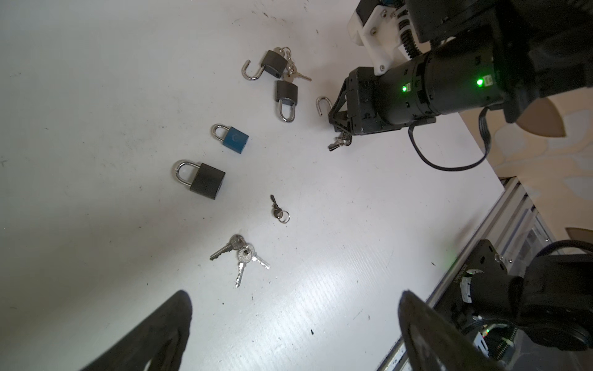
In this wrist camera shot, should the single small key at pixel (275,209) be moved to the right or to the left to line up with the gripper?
right
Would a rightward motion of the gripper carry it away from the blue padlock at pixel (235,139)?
yes
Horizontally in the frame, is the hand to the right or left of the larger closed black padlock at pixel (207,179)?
right
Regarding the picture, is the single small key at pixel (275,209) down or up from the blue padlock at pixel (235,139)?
down
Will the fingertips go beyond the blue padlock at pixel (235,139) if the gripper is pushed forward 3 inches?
no
